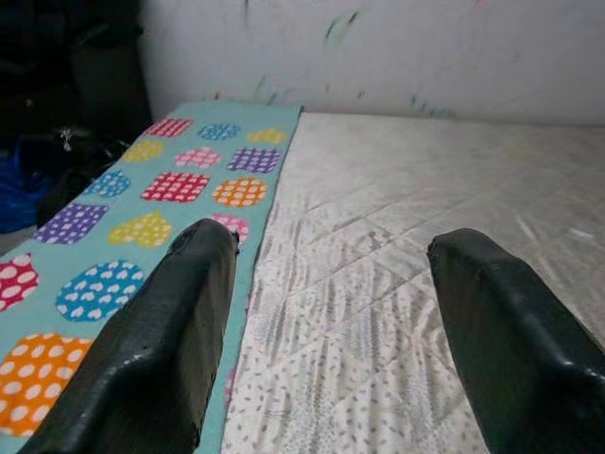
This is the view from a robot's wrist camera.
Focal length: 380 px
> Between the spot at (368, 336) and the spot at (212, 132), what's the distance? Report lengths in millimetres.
819 mm
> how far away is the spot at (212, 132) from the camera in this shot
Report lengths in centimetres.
115.9 cm
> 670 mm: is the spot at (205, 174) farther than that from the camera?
yes
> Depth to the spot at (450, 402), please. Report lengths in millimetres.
487 mm
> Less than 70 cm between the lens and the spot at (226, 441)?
yes
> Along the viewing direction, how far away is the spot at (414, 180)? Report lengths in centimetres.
95.8 cm
